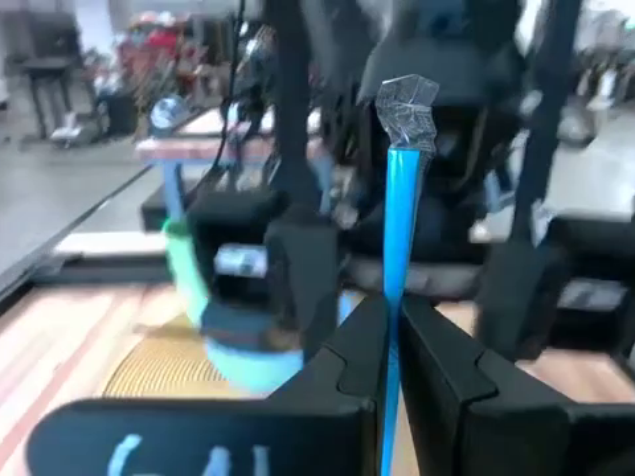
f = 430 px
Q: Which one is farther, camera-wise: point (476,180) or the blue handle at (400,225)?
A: point (476,180)
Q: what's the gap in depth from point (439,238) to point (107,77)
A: 4856 mm
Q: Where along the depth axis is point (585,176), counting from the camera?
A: 3637 mm
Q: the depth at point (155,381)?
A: 485 mm
